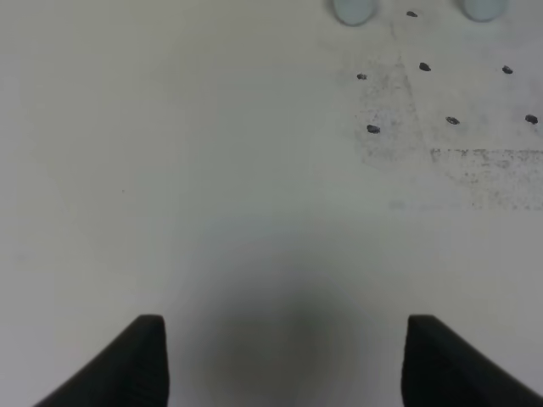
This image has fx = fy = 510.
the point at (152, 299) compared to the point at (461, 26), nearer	the point at (152, 299)
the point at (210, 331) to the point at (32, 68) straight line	0.294 m
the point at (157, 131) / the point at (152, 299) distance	0.150 m
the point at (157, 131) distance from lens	0.431 m
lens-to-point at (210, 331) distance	0.344 m
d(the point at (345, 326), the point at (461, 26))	0.332 m
